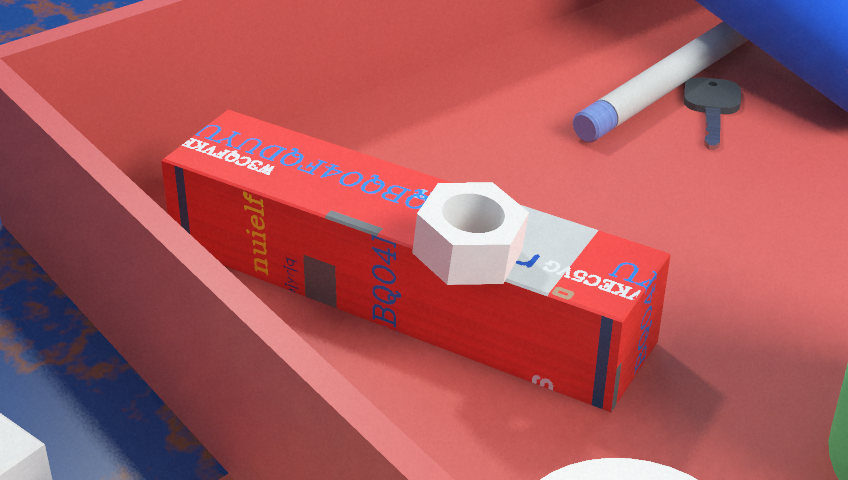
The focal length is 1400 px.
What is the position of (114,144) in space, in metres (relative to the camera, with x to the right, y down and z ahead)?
(-0.123, -0.038, 0.555)

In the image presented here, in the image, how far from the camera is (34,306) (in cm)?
51.1

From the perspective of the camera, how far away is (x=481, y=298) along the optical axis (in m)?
0.465

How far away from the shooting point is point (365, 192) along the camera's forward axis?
49.4 centimetres

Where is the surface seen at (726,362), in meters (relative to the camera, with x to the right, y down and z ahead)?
(0.105, 0.042, 0.484)

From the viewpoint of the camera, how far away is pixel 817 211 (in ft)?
1.828

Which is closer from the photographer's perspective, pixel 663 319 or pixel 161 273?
pixel 161 273

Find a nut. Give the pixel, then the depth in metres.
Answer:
[467,249], 0.441 metres

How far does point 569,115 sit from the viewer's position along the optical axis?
2.013ft

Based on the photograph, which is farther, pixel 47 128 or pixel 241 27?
pixel 241 27

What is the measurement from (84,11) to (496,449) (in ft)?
1.181

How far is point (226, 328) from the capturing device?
0.400 meters

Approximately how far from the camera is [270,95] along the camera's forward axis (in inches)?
23.36

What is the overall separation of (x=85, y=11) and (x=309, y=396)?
1.262 feet

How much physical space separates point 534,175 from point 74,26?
0.628ft

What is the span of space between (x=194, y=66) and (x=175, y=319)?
16.1 centimetres

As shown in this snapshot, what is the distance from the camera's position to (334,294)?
0.501 metres

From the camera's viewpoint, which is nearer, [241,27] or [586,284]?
[586,284]

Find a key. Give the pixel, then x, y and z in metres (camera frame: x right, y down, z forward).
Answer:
(712, 103), at (0.127, -0.060, 0.616)
